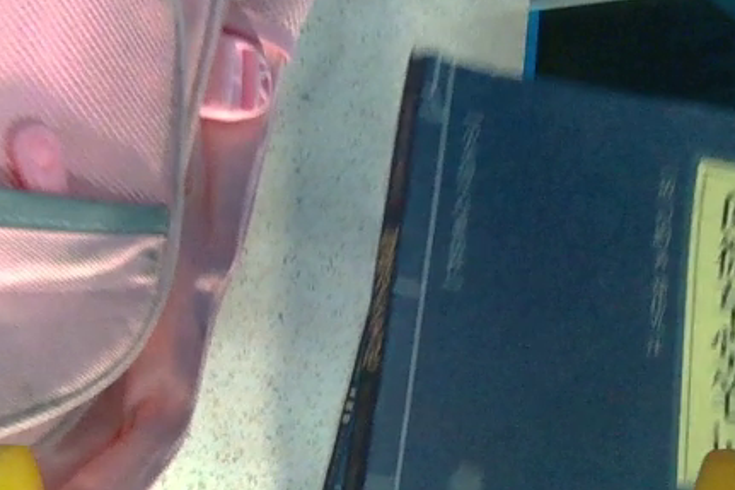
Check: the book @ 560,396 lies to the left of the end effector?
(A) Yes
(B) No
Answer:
(B)
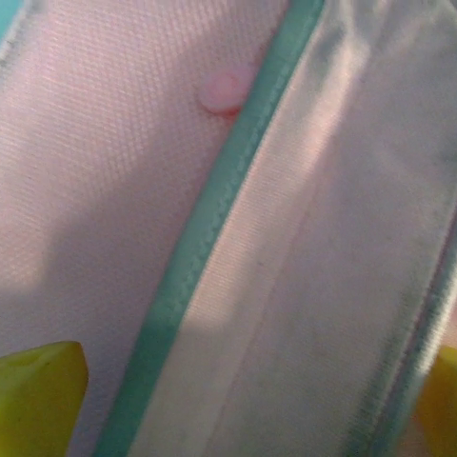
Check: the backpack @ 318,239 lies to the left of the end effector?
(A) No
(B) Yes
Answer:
(A)
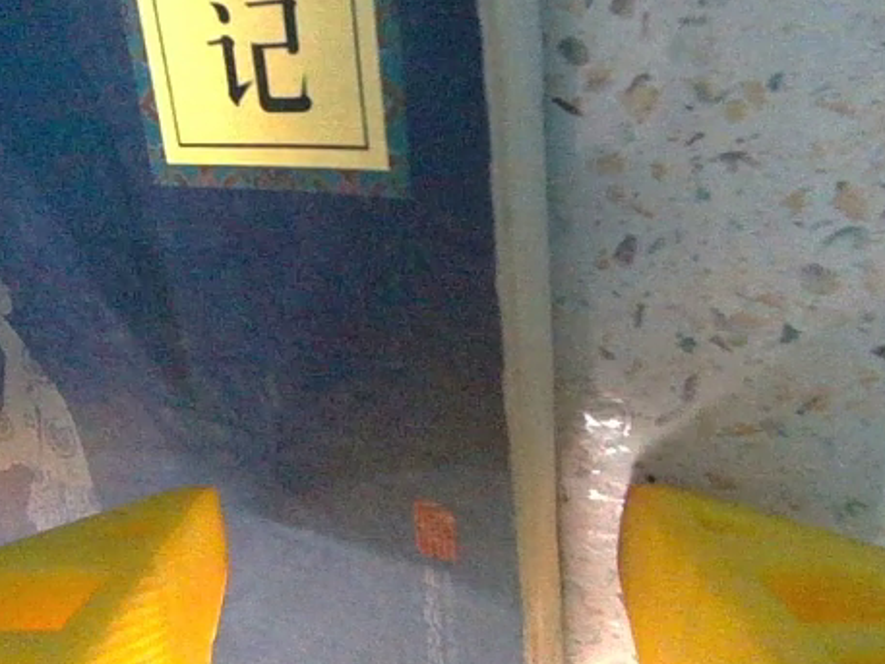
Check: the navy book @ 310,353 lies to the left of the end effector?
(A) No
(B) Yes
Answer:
(B)
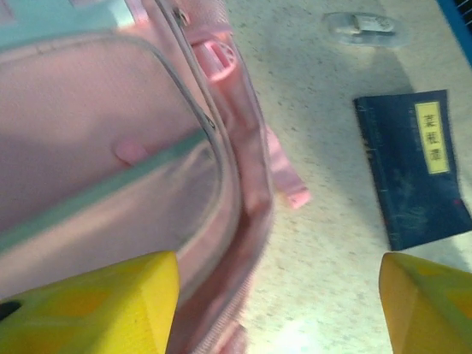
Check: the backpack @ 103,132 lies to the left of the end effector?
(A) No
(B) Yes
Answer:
(B)
